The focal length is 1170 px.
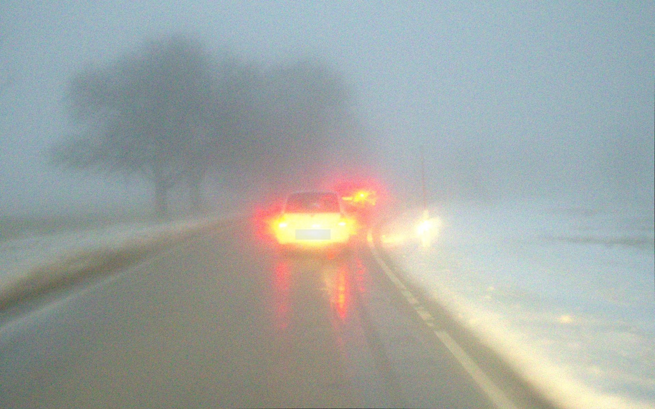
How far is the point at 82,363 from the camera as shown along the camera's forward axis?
9.87 metres

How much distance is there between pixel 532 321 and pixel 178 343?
3725mm

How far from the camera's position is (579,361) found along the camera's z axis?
9.51m

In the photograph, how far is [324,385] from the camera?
29.1 ft

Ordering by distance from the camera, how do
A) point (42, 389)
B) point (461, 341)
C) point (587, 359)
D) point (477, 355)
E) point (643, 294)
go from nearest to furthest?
point (42, 389) < point (587, 359) < point (477, 355) < point (461, 341) < point (643, 294)

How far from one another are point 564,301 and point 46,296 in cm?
696

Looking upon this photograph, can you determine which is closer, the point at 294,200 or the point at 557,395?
the point at 557,395

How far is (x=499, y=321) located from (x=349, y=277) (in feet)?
38.7

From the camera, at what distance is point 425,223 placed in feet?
79.0

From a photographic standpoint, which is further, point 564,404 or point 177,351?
point 177,351

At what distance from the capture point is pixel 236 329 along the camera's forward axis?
483 inches

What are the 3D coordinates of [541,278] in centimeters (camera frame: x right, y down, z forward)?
(350, 125, 1892)

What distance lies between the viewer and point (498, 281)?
17.6 m

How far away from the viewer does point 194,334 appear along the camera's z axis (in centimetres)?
1172

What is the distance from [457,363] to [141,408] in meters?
3.12

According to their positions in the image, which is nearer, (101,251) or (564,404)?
(564,404)

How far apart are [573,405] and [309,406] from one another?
182cm

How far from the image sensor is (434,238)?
2398 cm

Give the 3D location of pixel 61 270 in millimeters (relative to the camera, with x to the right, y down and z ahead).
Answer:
(-4629, 1228, 20548)

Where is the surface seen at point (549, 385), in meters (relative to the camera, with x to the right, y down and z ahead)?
(1.68, 1.38, 8.76)

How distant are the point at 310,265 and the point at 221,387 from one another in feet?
49.8

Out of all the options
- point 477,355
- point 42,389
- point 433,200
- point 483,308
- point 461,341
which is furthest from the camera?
point 433,200

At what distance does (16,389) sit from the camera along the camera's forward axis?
8521 millimetres
